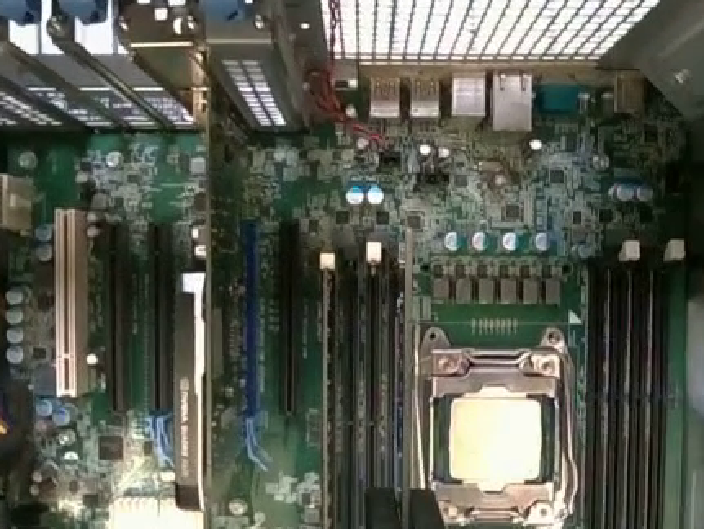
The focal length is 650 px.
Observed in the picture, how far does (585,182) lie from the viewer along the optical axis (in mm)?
305

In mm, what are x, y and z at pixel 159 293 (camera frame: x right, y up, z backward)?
(-89, -13, -298)

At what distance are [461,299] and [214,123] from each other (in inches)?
5.24

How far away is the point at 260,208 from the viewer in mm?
307

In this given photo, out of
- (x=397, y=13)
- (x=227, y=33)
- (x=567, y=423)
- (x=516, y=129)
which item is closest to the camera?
(x=227, y=33)

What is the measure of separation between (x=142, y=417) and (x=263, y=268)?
0.092 metres

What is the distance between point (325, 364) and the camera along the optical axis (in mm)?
288

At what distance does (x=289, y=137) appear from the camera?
1.009 ft

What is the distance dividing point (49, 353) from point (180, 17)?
0.598ft

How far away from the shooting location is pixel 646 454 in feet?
0.974

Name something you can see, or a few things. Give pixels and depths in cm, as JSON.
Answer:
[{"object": "motherboard", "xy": [320, 191], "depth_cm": 30.6}]

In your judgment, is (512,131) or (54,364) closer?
(512,131)

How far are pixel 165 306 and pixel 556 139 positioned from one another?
0.198 metres

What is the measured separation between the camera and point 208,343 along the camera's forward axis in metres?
0.233

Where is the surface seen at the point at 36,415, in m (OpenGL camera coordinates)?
(-0.149, -0.071, -0.298)

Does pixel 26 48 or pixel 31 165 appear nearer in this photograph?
pixel 26 48

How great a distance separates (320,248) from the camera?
0.305 metres

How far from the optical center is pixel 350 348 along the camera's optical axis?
298 millimetres
